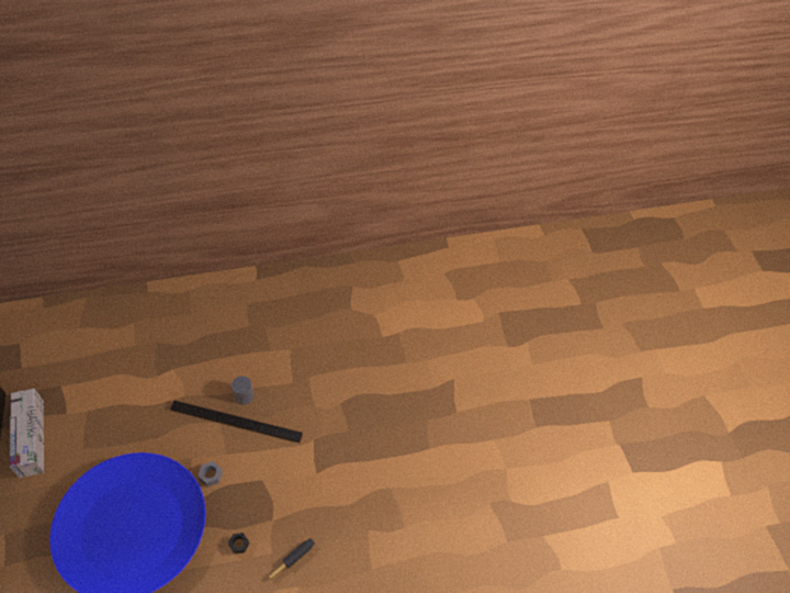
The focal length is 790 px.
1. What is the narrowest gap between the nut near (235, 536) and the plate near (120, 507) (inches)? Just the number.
0.9
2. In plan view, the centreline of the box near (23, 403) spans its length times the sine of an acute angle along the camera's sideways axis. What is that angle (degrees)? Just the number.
18
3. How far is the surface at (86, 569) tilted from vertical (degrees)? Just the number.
64
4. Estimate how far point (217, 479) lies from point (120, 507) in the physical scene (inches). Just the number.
3.6
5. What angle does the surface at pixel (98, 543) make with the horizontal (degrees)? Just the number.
0
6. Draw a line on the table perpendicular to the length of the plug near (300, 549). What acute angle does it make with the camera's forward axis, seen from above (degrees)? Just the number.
43
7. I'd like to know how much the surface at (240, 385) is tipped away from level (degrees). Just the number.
1
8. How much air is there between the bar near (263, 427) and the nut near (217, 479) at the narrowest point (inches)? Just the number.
1.7
